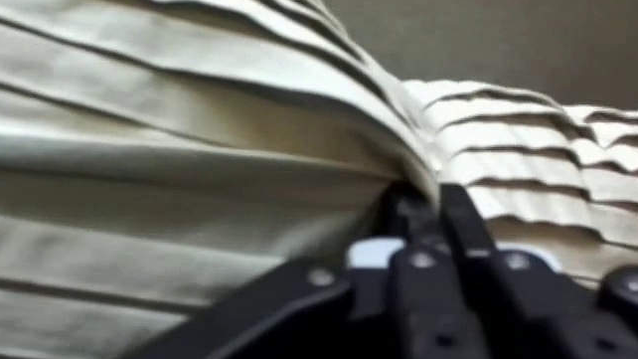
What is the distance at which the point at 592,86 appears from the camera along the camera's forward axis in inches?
16.52

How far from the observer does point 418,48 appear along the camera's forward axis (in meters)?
0.354

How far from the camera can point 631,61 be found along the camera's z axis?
0.426m

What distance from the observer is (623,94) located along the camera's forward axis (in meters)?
0.435

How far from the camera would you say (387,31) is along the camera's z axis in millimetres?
343
